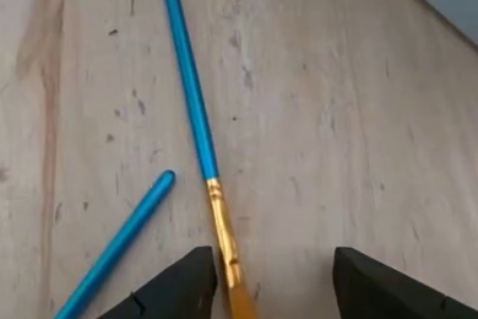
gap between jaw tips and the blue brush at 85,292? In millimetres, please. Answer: 48 mm
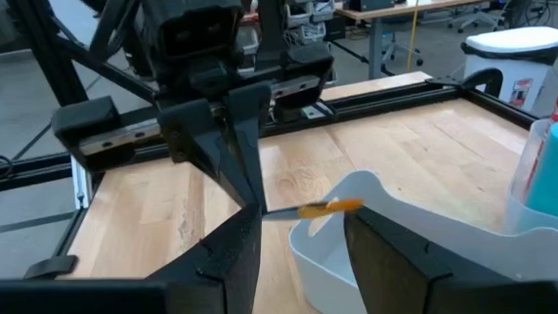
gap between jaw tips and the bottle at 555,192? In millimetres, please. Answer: 283 mm
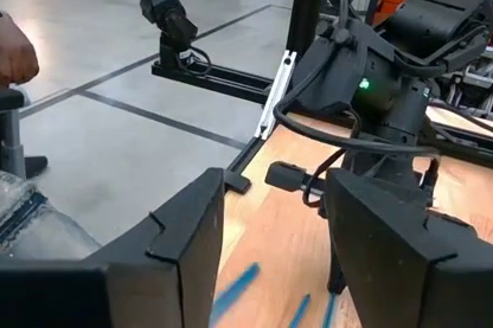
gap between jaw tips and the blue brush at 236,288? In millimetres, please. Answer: 274 mm
